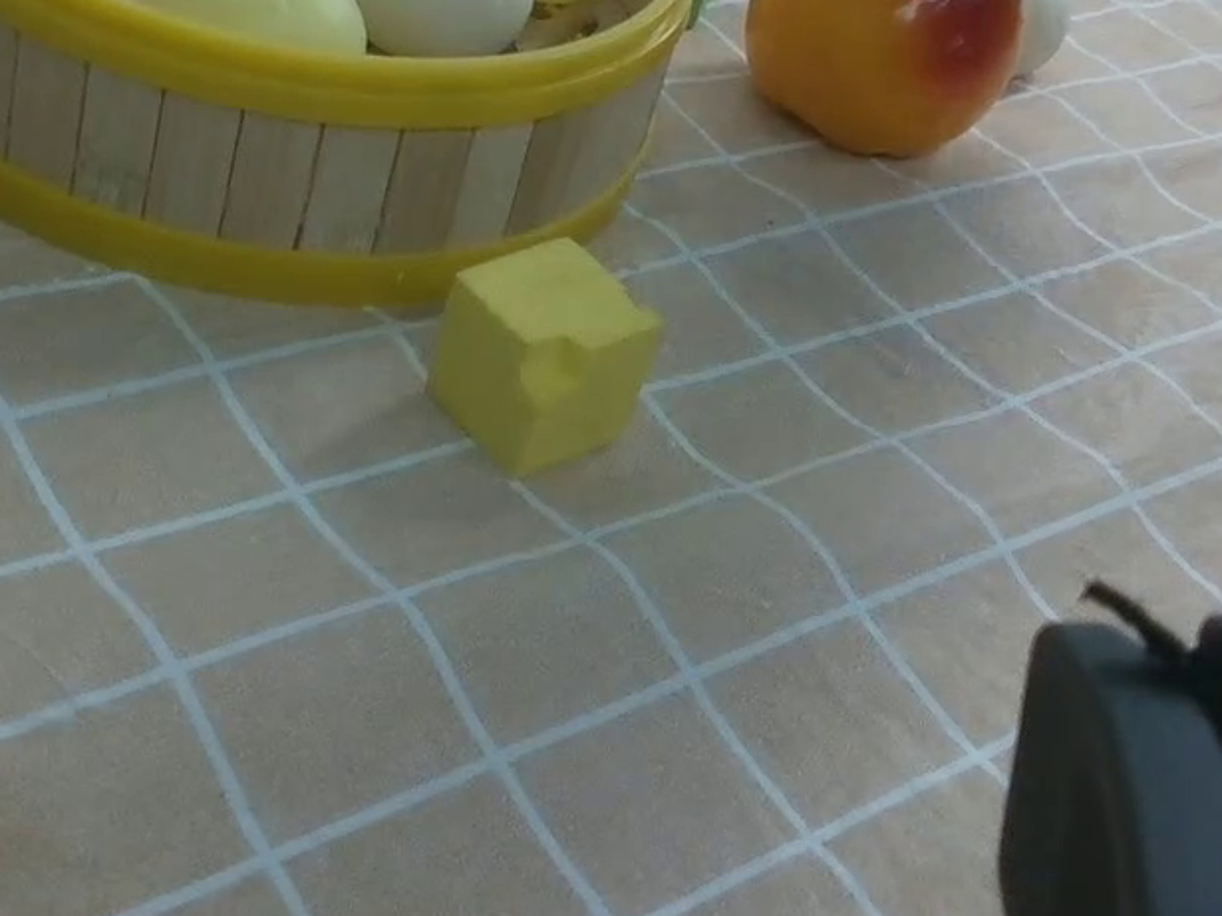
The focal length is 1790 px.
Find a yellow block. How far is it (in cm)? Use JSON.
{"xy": [549, 344], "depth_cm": 38.7}
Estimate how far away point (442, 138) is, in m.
0.416
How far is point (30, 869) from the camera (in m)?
0.291
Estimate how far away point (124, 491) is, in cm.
36.4
